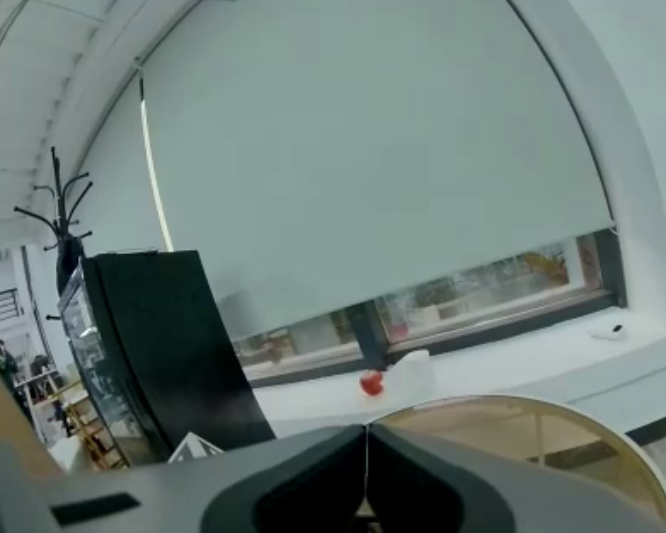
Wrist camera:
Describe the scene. A bright white room has a wide arched window mostly covered by a pale blind. A dark cabinet and a coat rack stand on the left, and a small red object and a white object rest on the windowsill. A round glass-like tabletop is partly visible at the lower right.
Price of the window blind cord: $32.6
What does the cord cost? The cord costs $32.6.
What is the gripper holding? The gripper doesn't appear to be holding anything.
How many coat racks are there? There is one coat rack.
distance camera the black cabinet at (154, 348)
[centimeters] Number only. 62.0
